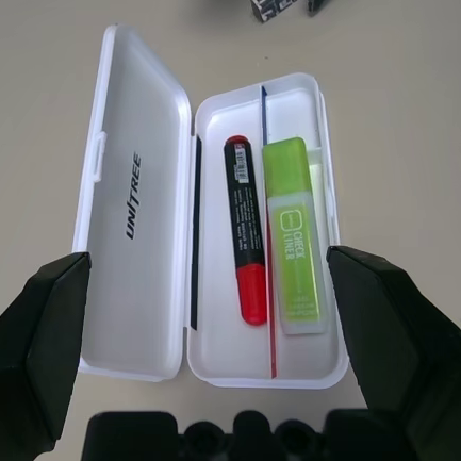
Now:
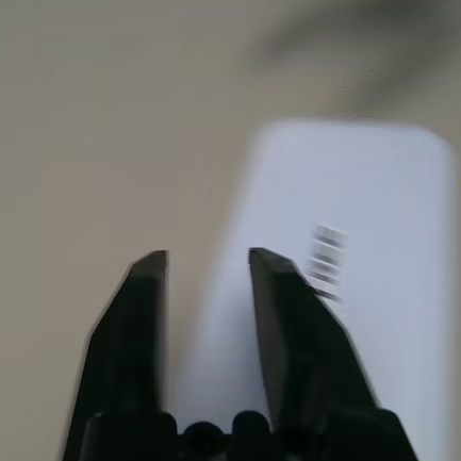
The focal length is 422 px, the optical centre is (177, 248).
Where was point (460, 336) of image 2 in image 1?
[355, 208]
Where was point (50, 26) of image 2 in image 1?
[18, 70]
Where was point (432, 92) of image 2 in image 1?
[313, 34]
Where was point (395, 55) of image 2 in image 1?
[281, 12]
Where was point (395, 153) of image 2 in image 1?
[293, 94]
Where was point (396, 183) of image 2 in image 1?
[298, 116]
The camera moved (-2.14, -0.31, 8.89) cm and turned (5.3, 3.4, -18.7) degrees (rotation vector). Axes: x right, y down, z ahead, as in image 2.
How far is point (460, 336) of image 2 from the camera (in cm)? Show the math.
In image 1: (355, 208)
Lens distortion: small
Corrected for the turn = (355, 208) rotated by (-5.3, -3.4, 18.7) degrees = (324, 301)
Disparity in x = 324 − 460 = -136 px
Pixels from centre = 324 − 177 = 147 px
Depth = (focal length × move right − pixels from centre × move ahead) ÷ disparity = (422 × (-2.14) − 147 × 8.89) ÷ (-136) = (-903.08 − 1306.83) ÷ (-136) = -2209.91 ÷ (-136) = 16.2 cm
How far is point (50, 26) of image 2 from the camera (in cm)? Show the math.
In image 1: (18, 70)
Lens distortion: small
Corrected for the turn = (18, 70) rotated by (-5.3, -3.4, 18.7) degrees = (55, 67)
Disparity in y = 67 − 26 = 41 px
Pixels from centre = 67 − 248 = -181 px
Depth = (focal length × move down − pixels from centre × move ahead) ÷ disparity = (422 × (-0.31) − (-181) × 8.89) ÷ 41 = (-130.82 − (-1609.09)) ÷ 41 = 1478.27 ÷ 41 = 36.1 cm
